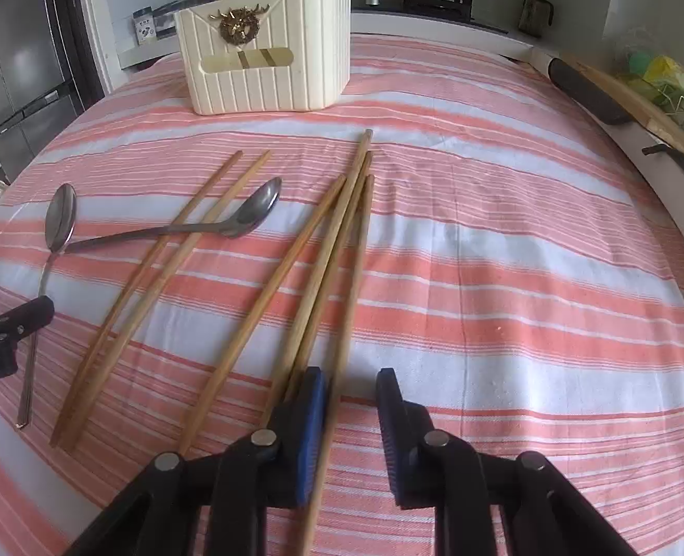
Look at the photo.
What distance is the spot at [151, 243] from the camera at?
a) 0.364 m
b) 0.173 m
c) 0.082 m
b
What distance is the spot at [492, 63] from the camera at?
a) 0.445 m
b) 0.849 m
c) 0.234 m
a
What distance is the spot at [474, 358] from the camera at?
a) 0.280 m
b) 0.129 m
c) 0.190 m
b
What distance is the spot at [222, 96] from the camera at?
a) 0.267 m
b) 0.155 m
a
What distance is the spot at [505, 443] from the camera at?
a) 0.065 m
b) 0.104 m
b
What distance is the spot at [454, 84] from the camera at?
a) 0.721 m
b) 0.485 m
c) 0.326 m
d) 0.220 m
c
Checking: how far is the spot at [256, 384] from my camera right now?
a) 0.124 m
b) 0.086 m
a
What's the distance between the spot at [151, 243] and the spot at [505, 443]?
a) 0.217 m
b) 0.457 m
a
